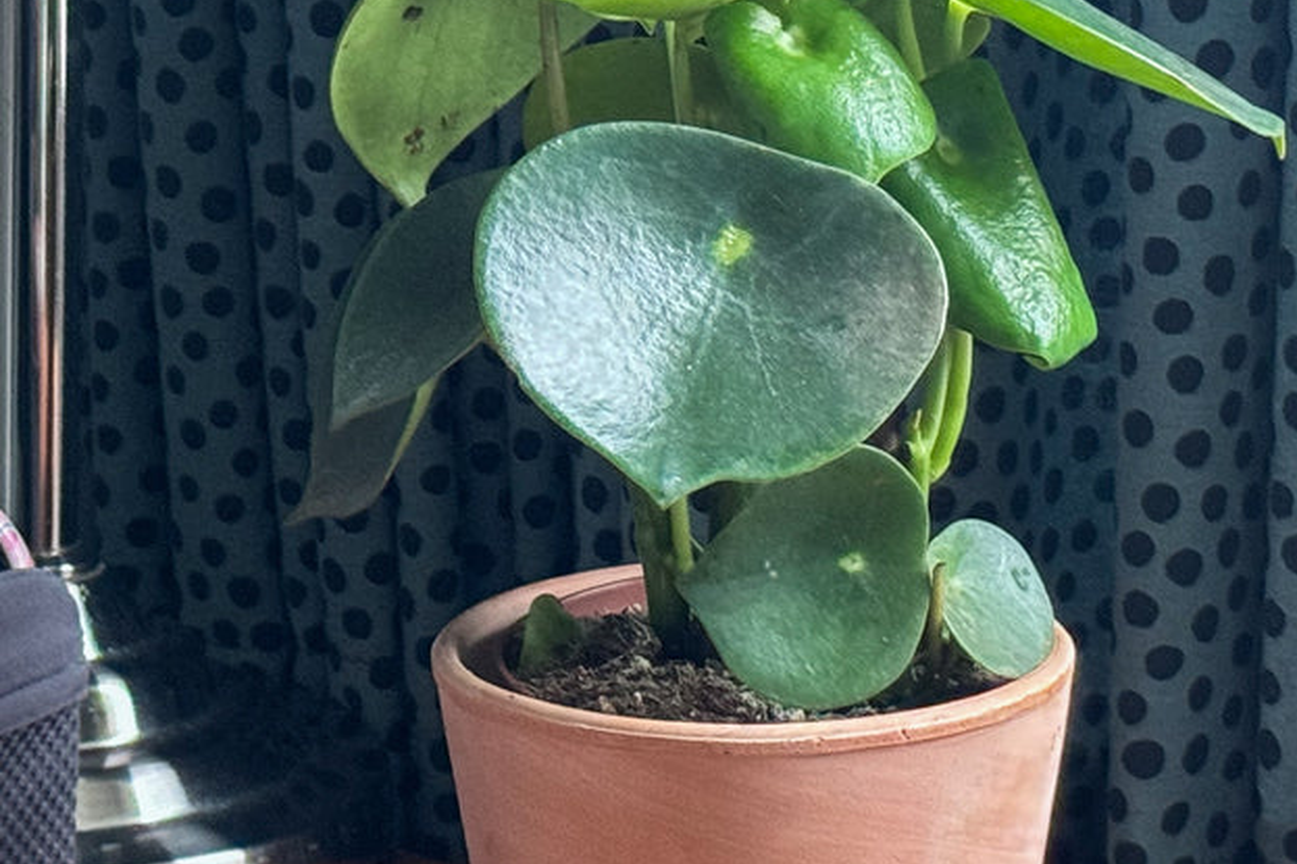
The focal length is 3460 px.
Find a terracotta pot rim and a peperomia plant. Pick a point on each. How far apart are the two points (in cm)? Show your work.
Terracotta pot rim: at (823, 733), depth ≈ 66.9 cm
Peperomia plant: at (731, 232), depth ≈ 64.9 cm
Offset across the image ≈ 9.7 cm
Depth offset = 66.9 - 64.9 = 2.0 cm
Straight-line distance = √(offset across the image² + depth offset²) = √(9.7² + 2.0²) = 9.9 cm
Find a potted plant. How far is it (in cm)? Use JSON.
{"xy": [769, 525], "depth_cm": 68.1}
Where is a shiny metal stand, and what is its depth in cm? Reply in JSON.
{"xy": [159, 702], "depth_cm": 94.4}
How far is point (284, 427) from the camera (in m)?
1.220
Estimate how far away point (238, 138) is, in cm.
121.9
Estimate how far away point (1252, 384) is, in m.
0.959
